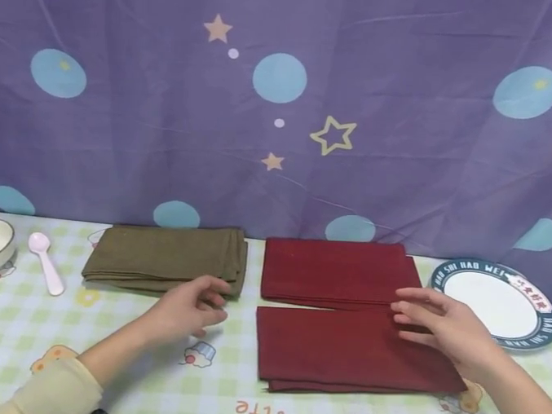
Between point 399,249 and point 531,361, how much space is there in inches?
9.39

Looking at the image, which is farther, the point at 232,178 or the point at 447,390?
the point at 232,178

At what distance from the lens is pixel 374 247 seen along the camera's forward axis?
684 millimetres

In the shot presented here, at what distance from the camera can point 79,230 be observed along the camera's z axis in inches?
26.65

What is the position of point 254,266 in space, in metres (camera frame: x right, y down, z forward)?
(-0.037, 0.112, 0.659)

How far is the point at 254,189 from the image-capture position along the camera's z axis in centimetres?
64.8

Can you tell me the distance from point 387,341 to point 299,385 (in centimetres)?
14.3

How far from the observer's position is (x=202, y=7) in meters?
0.46

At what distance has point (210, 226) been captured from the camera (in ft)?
2.28

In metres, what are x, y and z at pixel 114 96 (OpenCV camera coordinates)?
(-0.229, -0.175, 0.531)

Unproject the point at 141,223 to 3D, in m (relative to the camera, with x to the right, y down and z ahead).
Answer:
(-0.248, 0.034, 0.699)

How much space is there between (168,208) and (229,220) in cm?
11.1

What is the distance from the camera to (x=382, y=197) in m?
0.65

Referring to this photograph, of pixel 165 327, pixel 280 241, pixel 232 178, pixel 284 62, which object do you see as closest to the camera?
pixel 165 327

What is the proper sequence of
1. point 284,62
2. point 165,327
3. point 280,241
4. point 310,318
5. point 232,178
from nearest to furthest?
point 165,327 < point 284,62 < point 310,318 < point 232,178 < point 280,241

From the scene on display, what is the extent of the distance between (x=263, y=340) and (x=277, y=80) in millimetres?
394

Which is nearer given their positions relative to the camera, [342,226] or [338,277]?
[338,277]

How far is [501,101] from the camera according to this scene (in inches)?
21.39

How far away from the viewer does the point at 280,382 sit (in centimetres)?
49.8

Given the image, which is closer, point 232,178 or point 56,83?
point 56,83

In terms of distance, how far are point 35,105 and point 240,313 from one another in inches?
17.79

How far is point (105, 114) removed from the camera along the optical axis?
1.804ft

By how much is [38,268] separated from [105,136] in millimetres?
263
